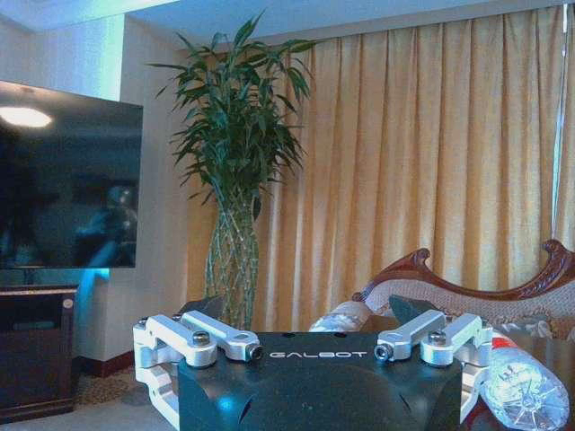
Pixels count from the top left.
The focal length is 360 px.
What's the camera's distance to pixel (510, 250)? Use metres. 2.09 m
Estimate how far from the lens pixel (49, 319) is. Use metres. 1.72 m
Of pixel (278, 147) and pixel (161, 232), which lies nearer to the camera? pixel (278, 147)
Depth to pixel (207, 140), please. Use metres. 1.91 m
